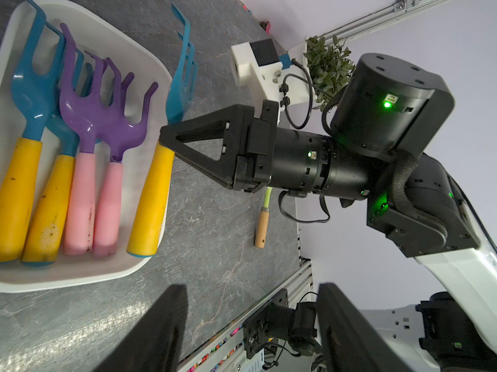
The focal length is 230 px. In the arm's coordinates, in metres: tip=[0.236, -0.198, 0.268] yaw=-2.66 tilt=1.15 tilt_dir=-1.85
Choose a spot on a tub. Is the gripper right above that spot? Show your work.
Tub: at (44, 282)
Spot straight below the gripper: (52, 260)
Offset right in the image ≈ -0.013 m
Offset up in the image ≈ -0.012 m
Image right, in the arm's axes = (cos(yaw), sin(yaw)) = (cos(-2.66), sin(-2.66)) = (-0.886, -0.463)
Image up, in the arm's axes = (-sin(yaw), cos(yaw)) = (0.463, -0.886)
Move = offset right × image right + offset up × image up = -0.013 × (-0.886, -0.463) + (-0.012) × (0.463, -0.886) = (0.006, 0.017) m
Target = tip + move = (0.236, -0.198) + (0.006, 0.017) = (0.242, -0.181) m
Length of the move = √(0.006² + 0.017²) = 0.018 m
Lined up (within 0.02 m)? 0.018 < 0.02, so yes
